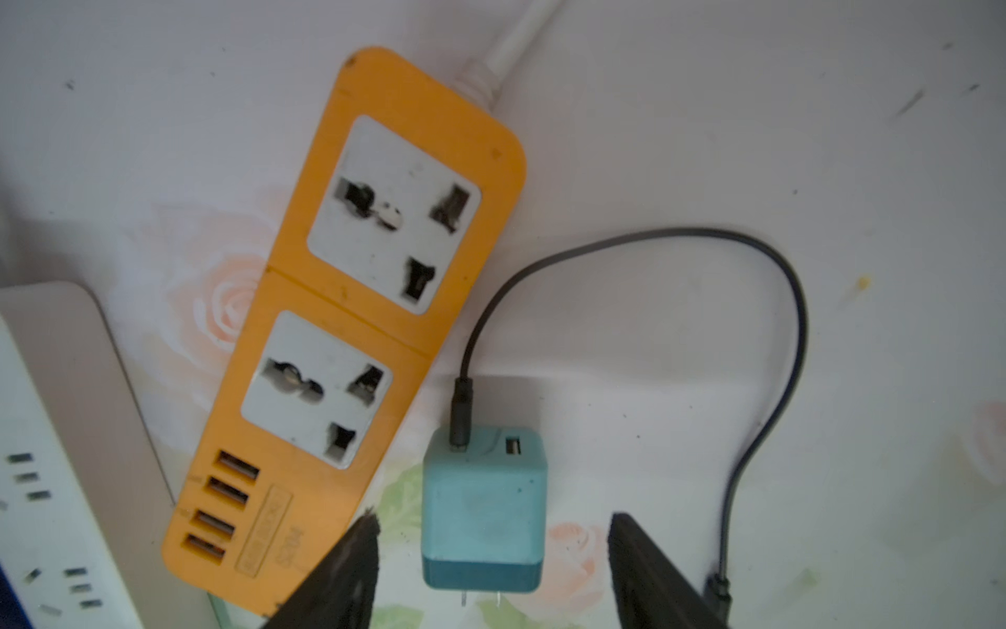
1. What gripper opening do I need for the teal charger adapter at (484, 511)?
3.9 cm.
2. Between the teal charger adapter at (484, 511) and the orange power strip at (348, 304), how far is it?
7.1 cm.
